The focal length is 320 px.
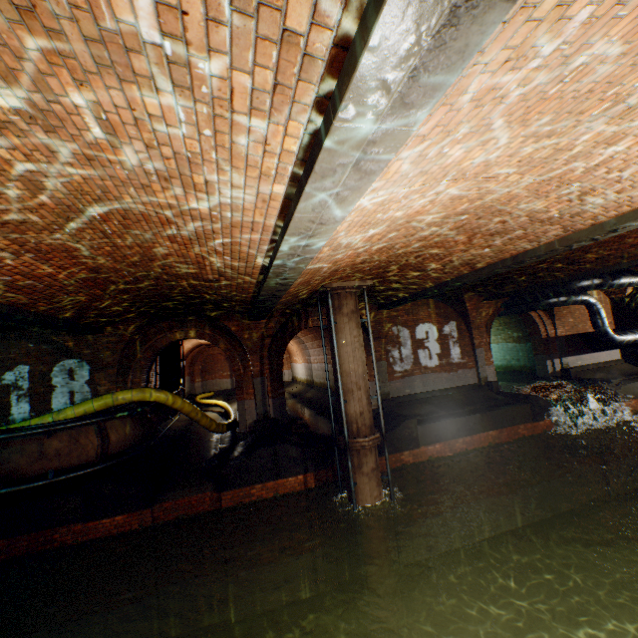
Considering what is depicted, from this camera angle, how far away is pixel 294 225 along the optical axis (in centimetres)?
335

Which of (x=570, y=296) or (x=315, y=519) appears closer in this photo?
(x=315, y=519)

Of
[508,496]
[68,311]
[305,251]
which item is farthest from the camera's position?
[508,496]

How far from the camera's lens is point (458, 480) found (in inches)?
445

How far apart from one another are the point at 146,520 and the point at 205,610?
3110mm

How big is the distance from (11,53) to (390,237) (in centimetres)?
473

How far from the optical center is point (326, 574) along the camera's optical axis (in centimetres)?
975

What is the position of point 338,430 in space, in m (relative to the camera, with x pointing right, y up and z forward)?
(0.77, -4.39, 12.61)

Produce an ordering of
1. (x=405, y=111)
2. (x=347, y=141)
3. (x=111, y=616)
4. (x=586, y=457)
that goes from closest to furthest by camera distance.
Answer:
(x=405, y=111) → (x=347, y=141) → (x=111, y=616) → (x=586, y=457)

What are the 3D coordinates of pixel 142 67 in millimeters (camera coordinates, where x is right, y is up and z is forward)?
(-1004, 1429, 1811)

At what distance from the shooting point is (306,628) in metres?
8.90

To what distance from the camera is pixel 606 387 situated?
13.6 metres

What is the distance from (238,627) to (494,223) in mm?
11839

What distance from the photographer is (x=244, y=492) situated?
9.45 metres

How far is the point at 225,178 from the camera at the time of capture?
2.85m

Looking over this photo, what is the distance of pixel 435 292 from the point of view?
31.1 ft

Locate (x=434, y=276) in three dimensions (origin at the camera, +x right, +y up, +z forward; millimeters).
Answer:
(3003, 1105, 8320)

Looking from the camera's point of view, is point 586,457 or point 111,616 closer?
point 111,616

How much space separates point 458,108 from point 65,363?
12910mm

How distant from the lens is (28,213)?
3.40 m

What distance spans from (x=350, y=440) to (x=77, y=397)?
9085 millimetres

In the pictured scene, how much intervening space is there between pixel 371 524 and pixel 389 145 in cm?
907

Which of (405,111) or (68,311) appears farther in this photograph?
(68,311)
